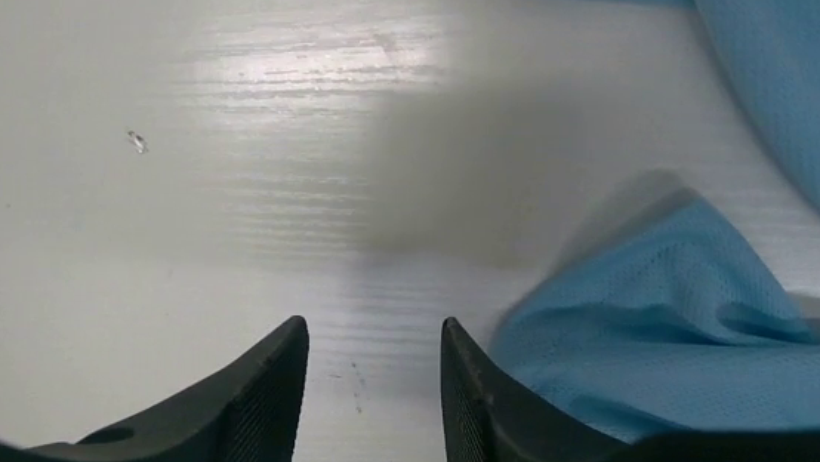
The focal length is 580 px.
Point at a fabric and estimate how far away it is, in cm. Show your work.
Pixel: (671, 330)
Edge pixels: (498, 330), (799, 314)
Size in pixels = sqrt((799 - 498)^2 + (330 - 314)^2) = 301 px
True size: about 8.3 cm
Distance from the camera = focal length * true size / size in pixels = 580 * 8.3 / 301 = 16.0 cm
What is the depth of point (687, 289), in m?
0.163
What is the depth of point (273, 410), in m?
0.107
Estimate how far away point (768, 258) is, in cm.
15.8
